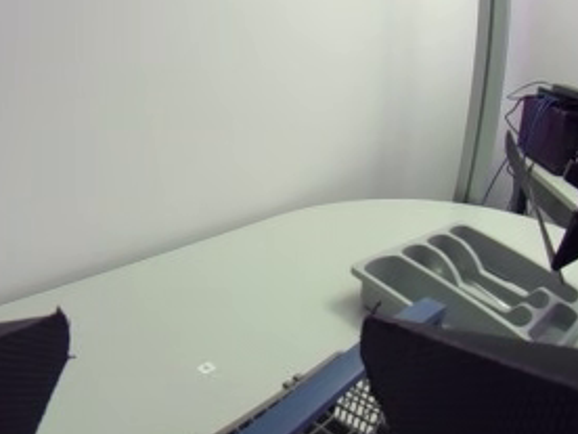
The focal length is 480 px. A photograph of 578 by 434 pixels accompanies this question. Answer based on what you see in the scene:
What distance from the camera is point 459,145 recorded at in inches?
57.99

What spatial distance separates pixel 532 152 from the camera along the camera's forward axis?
4.490 ft

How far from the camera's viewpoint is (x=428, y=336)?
0.279 ft

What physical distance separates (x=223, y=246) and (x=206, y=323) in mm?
212

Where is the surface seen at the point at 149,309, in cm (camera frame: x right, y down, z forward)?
(-18.5, 12.6, 61.3)

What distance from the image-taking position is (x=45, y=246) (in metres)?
0.62

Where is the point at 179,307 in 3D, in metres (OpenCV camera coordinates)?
(-0.147, 0.123, 0.623)

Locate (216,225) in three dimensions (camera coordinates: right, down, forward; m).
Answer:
(-0.129, 0.015, 0.846)

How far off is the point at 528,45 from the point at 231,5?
164.2cm

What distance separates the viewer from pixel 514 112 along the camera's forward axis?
1505mm

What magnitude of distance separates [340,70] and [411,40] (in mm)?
286

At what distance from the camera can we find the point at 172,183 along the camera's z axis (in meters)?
0.75

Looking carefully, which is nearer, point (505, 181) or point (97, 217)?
point (97, 217)

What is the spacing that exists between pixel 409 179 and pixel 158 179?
789 mm

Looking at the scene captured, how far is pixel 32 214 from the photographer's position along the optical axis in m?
0.59

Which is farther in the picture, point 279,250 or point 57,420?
point 279,250

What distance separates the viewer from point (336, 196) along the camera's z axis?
1077 millimetres

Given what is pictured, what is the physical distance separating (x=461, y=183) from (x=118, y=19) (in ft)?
2.68

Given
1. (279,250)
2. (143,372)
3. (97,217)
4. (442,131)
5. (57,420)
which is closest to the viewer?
(57,420)

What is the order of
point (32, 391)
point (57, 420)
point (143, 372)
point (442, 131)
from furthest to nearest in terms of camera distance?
point (442, 131) → point (143, 372) → point (57, 420) → point (32, 391)

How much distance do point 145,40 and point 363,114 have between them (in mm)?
565

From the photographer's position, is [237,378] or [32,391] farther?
[237,378]

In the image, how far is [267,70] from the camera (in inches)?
31.86
